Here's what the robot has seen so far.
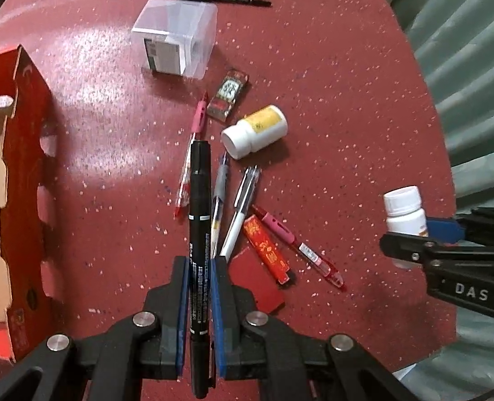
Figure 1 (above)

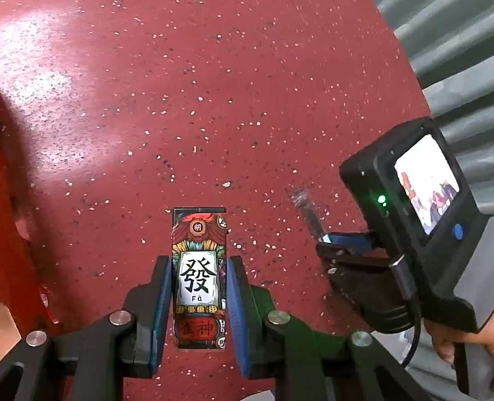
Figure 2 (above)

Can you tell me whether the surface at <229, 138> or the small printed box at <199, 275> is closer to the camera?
The small printed box at <199, 275>

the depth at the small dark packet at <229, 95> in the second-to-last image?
30.3 cm

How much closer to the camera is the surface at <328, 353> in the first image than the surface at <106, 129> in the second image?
15.0 cm

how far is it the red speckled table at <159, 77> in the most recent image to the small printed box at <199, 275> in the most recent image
20.7 cm

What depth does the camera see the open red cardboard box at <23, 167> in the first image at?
20.2 cm

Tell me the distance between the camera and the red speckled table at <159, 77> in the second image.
24.1 cm

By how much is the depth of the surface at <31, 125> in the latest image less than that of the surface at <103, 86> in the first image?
8.3 cm

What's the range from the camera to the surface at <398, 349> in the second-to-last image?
32.1 cm

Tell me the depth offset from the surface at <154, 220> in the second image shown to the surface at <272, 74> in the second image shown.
6.0 cm

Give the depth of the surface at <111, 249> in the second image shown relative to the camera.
21.2 cm

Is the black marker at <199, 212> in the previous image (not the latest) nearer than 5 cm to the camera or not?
No

